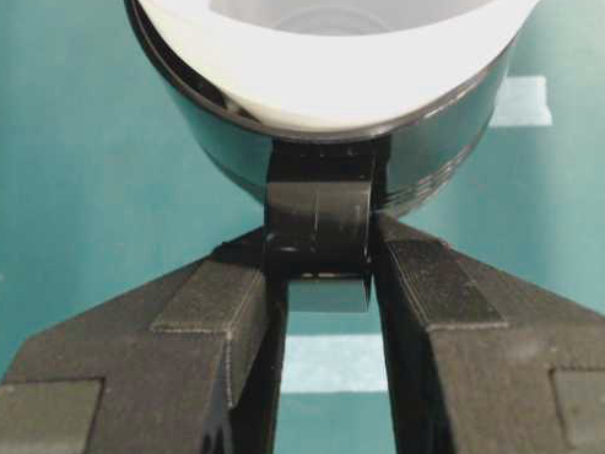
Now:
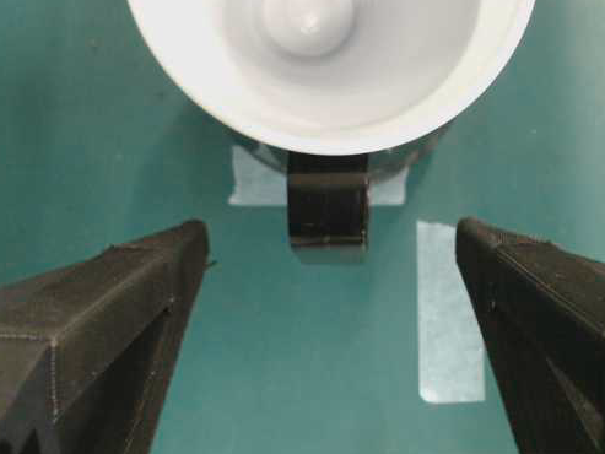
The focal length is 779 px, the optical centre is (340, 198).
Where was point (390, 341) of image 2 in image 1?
out of view
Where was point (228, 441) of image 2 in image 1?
out of view
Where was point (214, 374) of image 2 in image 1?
out of view
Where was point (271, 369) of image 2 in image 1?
out of view
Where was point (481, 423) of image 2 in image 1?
out of view
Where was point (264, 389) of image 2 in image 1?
out of view
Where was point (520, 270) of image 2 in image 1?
on the gripper
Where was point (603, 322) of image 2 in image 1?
on the gripper
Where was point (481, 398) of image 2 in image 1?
out of view
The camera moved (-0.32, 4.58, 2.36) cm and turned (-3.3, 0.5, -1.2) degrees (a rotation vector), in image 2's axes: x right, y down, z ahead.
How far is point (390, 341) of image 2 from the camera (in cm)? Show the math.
Same point in image 1: out of view, so can't triangulate
Estimated depth ≈ 21.6 cm
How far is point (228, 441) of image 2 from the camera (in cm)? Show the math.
Same point in image 1: out of view, so can't triangulate
Estimated depth ≈ 21.4 cm
